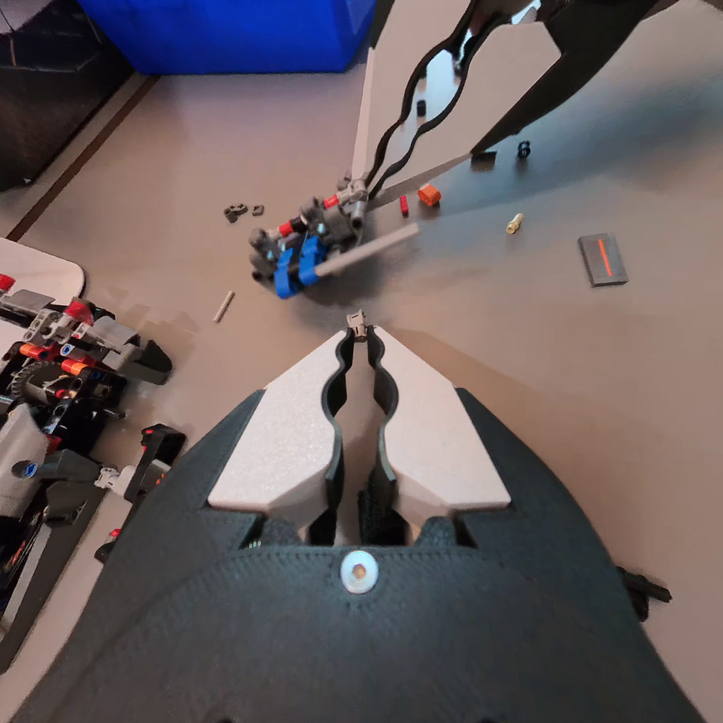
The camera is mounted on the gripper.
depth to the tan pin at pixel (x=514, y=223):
7 in
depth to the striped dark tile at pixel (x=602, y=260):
6 in
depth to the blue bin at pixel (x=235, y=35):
11 in
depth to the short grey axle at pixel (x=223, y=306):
8 in
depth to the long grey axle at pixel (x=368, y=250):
6 in
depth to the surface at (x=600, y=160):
7 in
